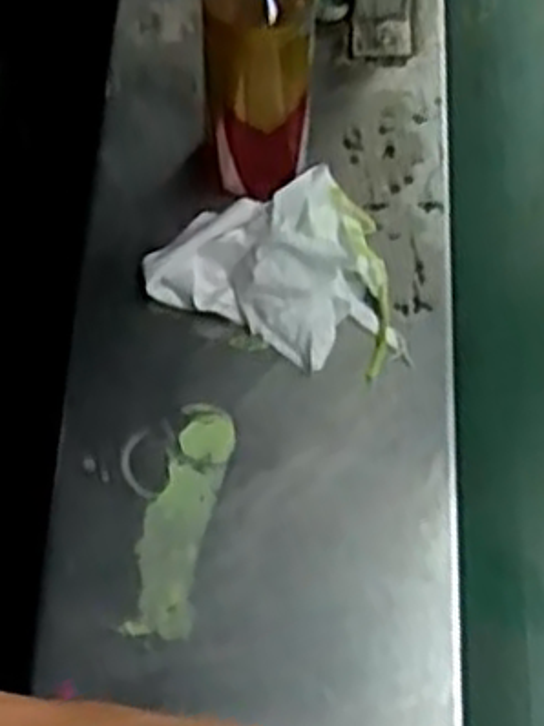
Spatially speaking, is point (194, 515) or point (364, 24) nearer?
point (194, 515)

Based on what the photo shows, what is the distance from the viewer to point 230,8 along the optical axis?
679mm

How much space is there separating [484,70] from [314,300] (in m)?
0.230

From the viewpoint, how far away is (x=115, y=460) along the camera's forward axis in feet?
2.261

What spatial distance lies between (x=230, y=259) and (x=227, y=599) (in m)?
0.220

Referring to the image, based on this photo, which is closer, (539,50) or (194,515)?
(194,515)

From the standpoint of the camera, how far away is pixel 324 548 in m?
0.664

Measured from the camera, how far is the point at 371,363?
0.728 metres

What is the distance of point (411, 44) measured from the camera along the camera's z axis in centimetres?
85.7

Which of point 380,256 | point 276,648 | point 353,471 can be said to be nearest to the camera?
point 276,648

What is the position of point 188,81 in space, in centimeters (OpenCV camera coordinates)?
(-5.8, -19.0, 82.7)

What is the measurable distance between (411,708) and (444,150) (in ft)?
1.238

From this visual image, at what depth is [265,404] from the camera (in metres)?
0.716

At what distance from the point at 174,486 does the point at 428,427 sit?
0.154 metres

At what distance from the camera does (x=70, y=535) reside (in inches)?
26.06

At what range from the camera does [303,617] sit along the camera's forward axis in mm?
638

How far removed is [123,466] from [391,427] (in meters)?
0.161

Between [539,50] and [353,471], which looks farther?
[539,50]

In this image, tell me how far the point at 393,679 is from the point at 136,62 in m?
0.471

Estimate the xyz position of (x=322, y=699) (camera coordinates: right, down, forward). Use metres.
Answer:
(0.027, 0.179, 0.611)

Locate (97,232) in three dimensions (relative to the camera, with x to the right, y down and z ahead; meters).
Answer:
(-0.115, -0.084, 0.775)

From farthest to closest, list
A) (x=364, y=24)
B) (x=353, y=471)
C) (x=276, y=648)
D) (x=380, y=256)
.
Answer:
(x=364, y=24) > (x=380, y=256) > (x=353, y=471) > (x=276, y=648)

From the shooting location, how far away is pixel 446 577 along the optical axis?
64.9 cm
